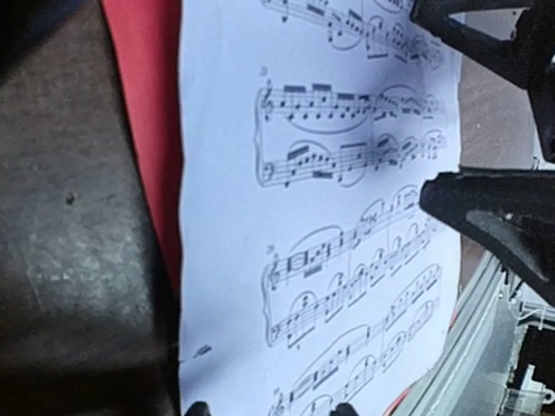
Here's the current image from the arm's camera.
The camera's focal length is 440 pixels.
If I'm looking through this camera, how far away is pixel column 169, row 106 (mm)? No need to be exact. I'd say 88 mm.
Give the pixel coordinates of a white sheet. column 335, row 171
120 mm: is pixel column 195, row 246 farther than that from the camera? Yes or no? no
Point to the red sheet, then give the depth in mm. column 140, row 42, 80 mm
